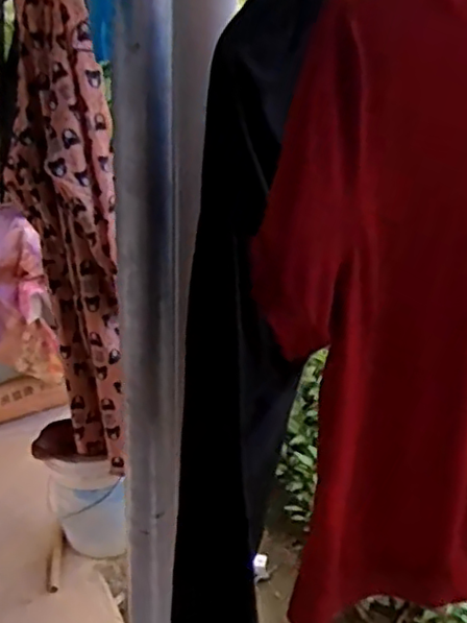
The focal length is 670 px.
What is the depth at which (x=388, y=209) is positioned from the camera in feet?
1.540

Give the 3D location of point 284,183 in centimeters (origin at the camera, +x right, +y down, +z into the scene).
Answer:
(3.3, -8.4, 43.7)

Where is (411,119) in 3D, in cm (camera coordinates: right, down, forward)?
(11.9, -12.8, 44.8)

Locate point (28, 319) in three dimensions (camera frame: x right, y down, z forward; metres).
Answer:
(-0.694, 0.027, 2.252)

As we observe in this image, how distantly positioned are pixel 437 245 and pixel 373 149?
98mm

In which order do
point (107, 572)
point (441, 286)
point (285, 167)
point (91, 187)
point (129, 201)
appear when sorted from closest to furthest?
point (285, 167) < point (441, 286) < point (129, 201) < point (91, 187) < point (107, 572)

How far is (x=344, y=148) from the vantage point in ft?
1.422

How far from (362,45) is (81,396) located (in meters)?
1.335

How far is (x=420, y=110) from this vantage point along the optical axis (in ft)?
1.468

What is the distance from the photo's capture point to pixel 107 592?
5.708ft

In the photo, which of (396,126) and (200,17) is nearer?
(396,126)

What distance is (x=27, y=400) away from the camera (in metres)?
2.358

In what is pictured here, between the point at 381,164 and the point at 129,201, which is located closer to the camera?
the point at 381,164

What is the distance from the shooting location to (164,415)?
36.16 inches

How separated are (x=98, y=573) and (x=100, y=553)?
0.064 metres

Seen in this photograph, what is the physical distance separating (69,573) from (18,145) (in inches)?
45.01

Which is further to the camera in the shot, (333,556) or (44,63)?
(44,63)

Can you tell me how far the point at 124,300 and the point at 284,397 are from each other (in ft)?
0.839

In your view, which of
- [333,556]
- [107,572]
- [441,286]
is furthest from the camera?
[107,572]

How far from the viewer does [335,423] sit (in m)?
0.523

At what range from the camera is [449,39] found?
17.14 inches

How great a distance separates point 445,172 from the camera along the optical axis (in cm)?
47.6

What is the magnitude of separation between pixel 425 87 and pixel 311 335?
0.183 metres
